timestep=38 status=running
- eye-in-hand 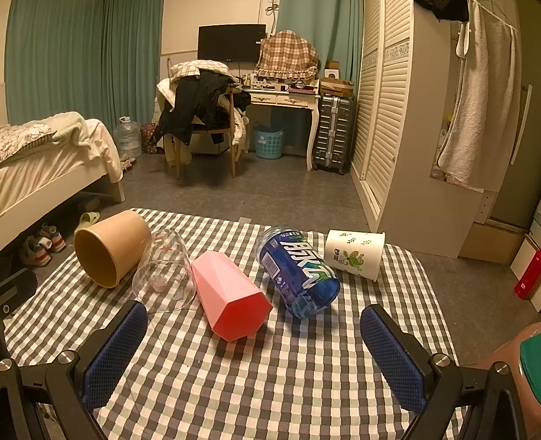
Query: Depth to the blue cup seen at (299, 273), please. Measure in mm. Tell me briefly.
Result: Estimated at 266 millimeters.
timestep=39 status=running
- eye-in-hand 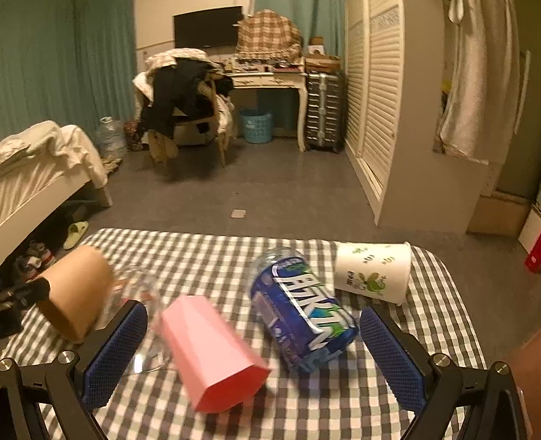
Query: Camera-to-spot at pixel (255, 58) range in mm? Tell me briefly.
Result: It's roughly 1988 millimeters from the lens.
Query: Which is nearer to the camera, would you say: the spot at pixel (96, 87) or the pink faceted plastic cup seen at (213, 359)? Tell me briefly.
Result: The pink faceted plastic cup seen at (213, 359) sits closer.
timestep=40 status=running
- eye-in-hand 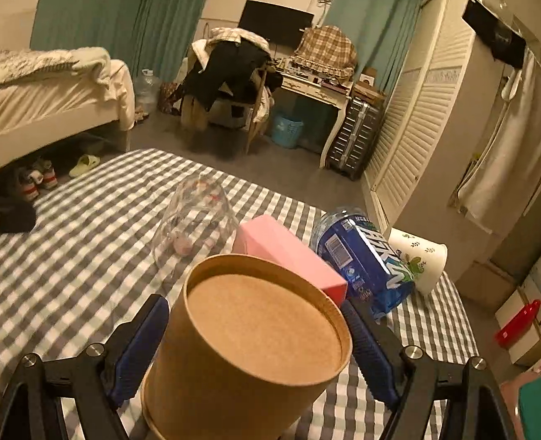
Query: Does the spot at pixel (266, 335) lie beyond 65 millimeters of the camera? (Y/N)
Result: Y
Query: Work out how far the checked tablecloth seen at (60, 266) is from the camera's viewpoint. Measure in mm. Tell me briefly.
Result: 159 millimeters, roughly.
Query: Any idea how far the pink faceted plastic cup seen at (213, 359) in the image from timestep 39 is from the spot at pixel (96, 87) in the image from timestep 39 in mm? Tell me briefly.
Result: They're about 3724 millimeters apart.
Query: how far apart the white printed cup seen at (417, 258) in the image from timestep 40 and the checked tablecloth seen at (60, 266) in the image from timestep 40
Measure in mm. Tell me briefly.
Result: Roughly 368 millimeters.
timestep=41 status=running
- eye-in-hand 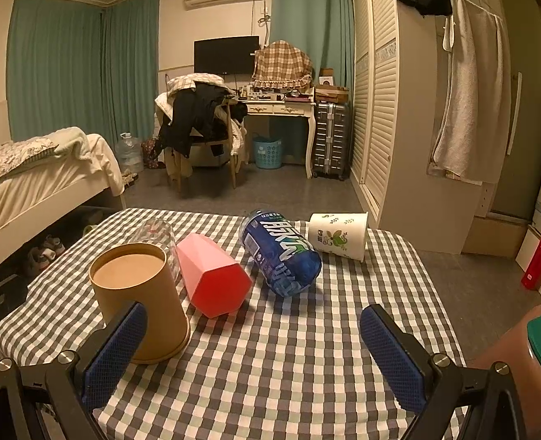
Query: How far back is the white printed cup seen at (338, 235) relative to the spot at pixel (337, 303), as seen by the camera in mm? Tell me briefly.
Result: Close to 54 millimeters.
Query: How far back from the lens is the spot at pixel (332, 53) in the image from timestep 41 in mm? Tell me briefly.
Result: About 2180 millimeters from the camera.
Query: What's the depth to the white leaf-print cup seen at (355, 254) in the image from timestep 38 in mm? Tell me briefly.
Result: It's roughly 330 millimeters from the lens.
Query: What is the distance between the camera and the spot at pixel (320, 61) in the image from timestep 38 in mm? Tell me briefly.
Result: I'd say 2192 millimeters.
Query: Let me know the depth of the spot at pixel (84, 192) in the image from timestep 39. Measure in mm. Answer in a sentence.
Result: The camera is 1404 millimeters from the spot at pixel (84, 192) in the image from timestep 39.
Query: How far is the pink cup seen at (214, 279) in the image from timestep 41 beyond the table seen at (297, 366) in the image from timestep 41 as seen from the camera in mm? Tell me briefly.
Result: My estimate is 32 millimeters.
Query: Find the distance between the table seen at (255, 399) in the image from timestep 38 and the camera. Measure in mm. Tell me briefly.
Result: It's about 192 millimeters away.
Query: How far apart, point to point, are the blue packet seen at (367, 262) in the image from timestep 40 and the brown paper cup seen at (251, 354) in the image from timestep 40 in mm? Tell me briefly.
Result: I get 159 millimeters.
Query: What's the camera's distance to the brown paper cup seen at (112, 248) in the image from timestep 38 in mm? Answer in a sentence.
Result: The brown paper cup seen at (112, 248) in the image from timestep 38 sits about 258 millimeters away.
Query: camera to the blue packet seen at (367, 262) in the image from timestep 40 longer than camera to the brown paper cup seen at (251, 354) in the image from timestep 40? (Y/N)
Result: Y
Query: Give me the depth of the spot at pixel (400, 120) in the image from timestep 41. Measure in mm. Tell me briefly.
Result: Around 1021 millimeters.
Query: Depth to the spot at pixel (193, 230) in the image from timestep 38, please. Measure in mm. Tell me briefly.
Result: Looks like 428 millimeters.
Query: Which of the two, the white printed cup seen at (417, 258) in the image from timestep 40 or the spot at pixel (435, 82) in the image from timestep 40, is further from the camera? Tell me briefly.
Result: The spot at pixel (435, 82) in the image from timestep 40.
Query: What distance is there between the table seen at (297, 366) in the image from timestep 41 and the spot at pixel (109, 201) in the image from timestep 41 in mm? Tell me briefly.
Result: I'd say 1801 millimeters.
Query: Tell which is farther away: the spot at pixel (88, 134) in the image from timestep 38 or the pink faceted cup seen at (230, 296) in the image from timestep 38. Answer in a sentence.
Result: The spot at pixel (88, 134) in the image from timestep 38 is more distant.
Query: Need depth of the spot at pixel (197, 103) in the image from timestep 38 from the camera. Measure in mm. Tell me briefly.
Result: 1431 millimeters, roughly.
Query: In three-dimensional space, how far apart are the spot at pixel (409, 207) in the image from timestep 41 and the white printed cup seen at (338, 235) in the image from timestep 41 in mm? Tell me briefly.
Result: They're about 1073 millimeters apart.
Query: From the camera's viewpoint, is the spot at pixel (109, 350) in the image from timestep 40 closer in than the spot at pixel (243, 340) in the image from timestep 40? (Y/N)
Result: Y
